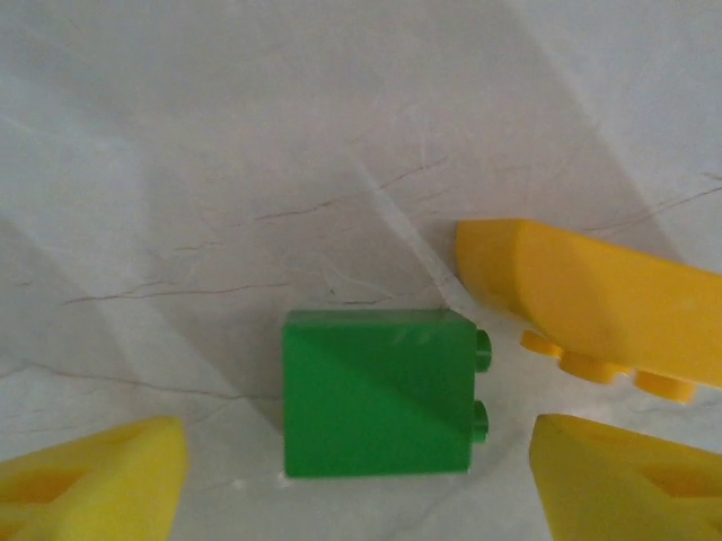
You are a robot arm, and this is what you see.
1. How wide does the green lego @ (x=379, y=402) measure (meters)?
0.038 metres
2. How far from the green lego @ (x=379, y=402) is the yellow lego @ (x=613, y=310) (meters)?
0.045 metres
